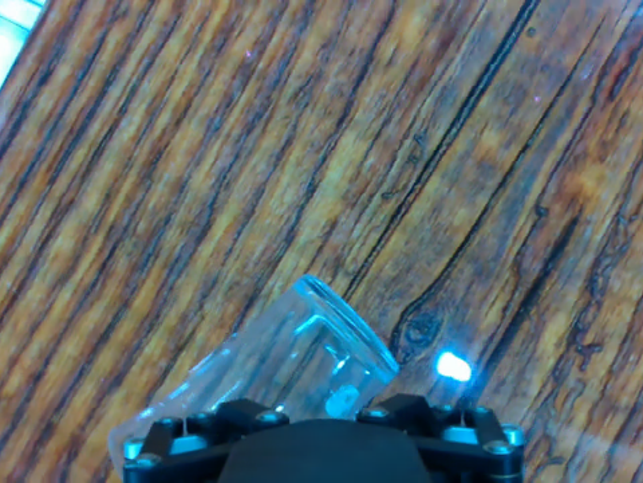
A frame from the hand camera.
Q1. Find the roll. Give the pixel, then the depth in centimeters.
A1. The camera can't see the roll from here.

Q2. Can the camera see the cup right now?
A2. yes

